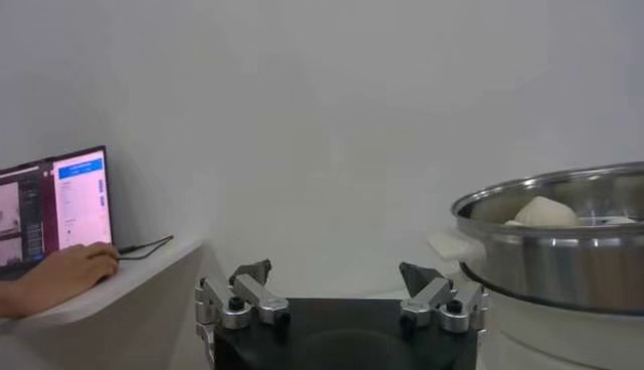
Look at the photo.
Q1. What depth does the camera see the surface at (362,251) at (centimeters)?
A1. Looks like 72.2 centimeters.

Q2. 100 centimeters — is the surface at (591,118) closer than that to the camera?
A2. Yes

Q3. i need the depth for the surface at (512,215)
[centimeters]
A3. Somewhere near 47.7 centimeters.

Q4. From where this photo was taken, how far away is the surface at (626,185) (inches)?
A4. Maybe 17.3 inches.

